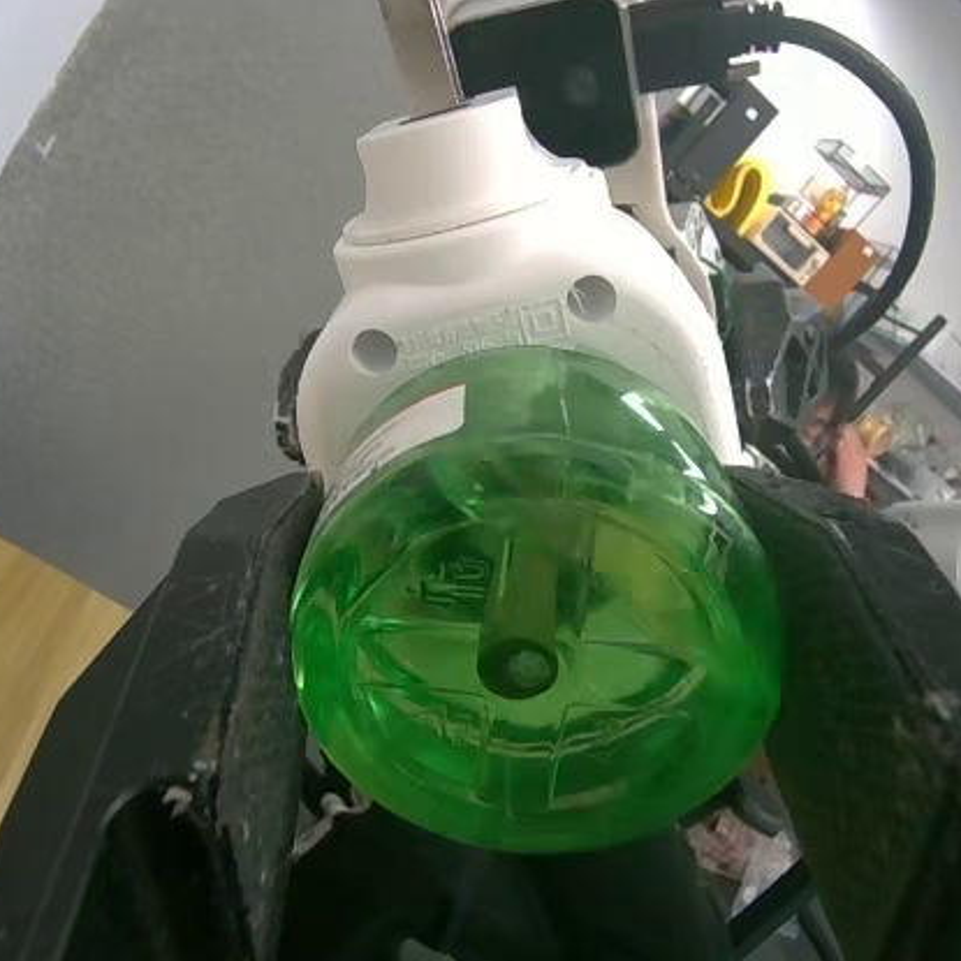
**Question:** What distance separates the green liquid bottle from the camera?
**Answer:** about 0.079 metres

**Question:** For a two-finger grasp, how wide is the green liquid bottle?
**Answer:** about 0.042 metres

